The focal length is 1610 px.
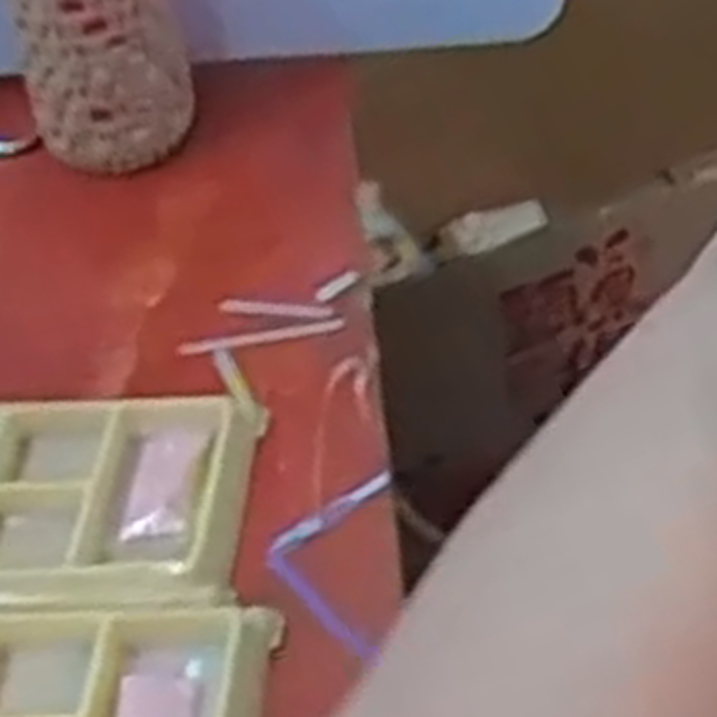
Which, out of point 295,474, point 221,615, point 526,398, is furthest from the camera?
point 526,398

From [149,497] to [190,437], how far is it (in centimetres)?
3.0

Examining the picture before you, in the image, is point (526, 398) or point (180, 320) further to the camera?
point (526, 398)

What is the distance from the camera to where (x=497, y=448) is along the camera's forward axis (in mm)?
753

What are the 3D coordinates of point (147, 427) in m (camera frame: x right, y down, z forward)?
(-0.062, 0.020, 0.480)

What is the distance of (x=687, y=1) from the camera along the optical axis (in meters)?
1.237

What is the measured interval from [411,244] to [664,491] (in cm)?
81.8

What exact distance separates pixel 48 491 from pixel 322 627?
3.65 inches

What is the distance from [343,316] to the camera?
52.3cm

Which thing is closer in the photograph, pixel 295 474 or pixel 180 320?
pixel 295 474

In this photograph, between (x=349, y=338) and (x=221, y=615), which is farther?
(x=349, y=338)

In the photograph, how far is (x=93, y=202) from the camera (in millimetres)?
584

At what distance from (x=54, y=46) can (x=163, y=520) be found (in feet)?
0.655

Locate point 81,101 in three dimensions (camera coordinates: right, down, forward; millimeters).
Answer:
(-99, -92, 581)

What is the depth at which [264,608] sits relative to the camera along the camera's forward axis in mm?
424

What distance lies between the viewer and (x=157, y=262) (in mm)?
548

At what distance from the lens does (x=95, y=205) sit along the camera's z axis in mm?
582

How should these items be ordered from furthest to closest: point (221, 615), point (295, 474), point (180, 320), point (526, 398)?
point (526, 398)
point (180, 320)
point (295, 474)
point (221, 615)

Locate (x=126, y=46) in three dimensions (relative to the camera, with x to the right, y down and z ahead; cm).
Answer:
(-8.1, -10.9, 56.8)

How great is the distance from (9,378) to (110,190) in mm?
110

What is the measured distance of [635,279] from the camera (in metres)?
0.742

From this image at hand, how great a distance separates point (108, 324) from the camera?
0.533 m

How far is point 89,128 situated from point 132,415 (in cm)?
14.7
